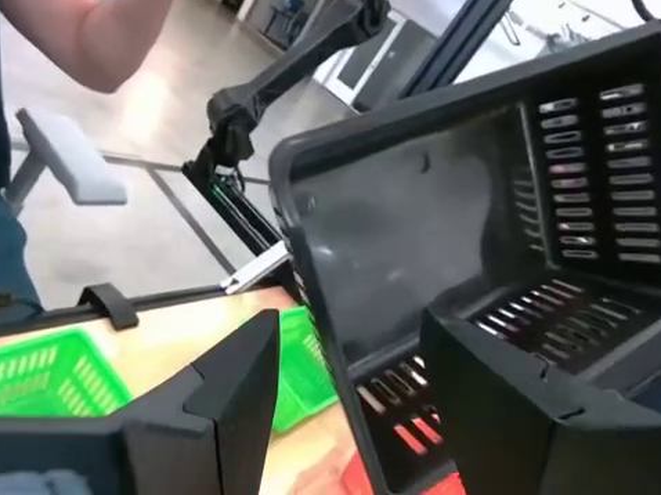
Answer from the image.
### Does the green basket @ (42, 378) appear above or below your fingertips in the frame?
Below.

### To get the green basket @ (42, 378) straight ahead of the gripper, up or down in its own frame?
Down.

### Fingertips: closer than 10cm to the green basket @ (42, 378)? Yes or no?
No.

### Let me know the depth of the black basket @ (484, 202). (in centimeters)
About 20.3cm.

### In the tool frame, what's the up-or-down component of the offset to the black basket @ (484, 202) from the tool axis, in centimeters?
Up 0.4cm.

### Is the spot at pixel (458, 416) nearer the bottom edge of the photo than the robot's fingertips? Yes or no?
Yes.

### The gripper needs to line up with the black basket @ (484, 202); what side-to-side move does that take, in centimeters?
Right 7.1cm.

